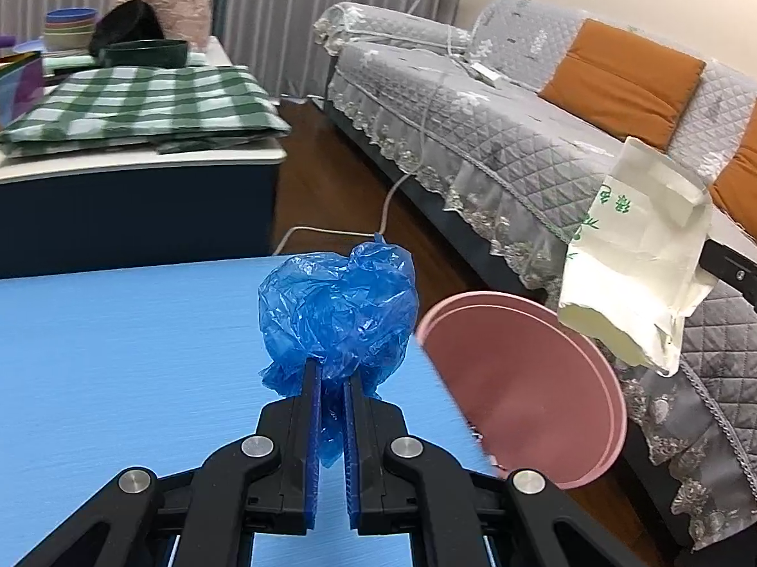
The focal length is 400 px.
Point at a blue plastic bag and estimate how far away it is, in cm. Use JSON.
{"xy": [341, 311], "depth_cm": 11.7}
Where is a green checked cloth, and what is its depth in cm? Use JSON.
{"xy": [191, 108], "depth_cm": 33.4}
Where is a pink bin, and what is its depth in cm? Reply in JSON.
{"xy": [538, 390], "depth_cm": 44.6}
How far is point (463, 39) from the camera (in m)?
1.595
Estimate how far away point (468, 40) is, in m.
1.613
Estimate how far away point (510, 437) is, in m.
0.487
